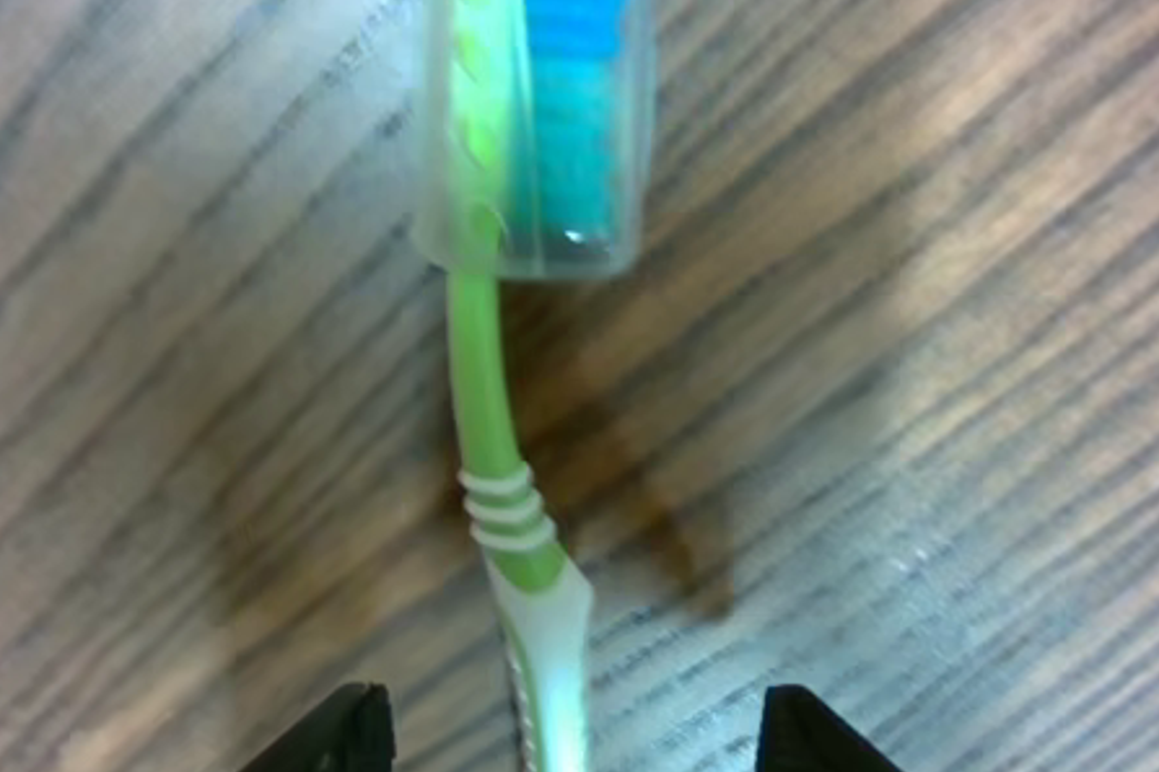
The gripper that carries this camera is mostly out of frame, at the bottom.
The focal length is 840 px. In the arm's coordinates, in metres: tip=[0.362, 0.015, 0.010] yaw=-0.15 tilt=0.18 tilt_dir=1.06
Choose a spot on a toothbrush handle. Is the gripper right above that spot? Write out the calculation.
Toothbrush handle: pixel (512, 493)
Spot straight below the gripper: (551, 662)
Offset right in the image ≈ -0.005 m
Offset up in the image ≈ 0.025 m
Image right, in the arm's axes = (cos(yaw), sin(yaw)) = (cos(-0.15), sin(-0.15)) = (0.989, -0.149)
Image up, in the arm's axes = (-sin(yaw), cos(yaw)) = (0.149, 0.989)
Move = offset right * image right + offset up * image up = -0.005 * (0.989, -0.149) + 0.025 * (0.149, 0.989) = (-0.001, 0.025) m
Goal = tip + move = (0.362, 0.015) + (-0.001, 0.025) = (0.361, 0.040) m
Length of the move = sqrt((-0.001)^2 + 0.025^2) = 0.025 m
Lined up (within 0.02 m)? 0.025 >= 0.02, so no
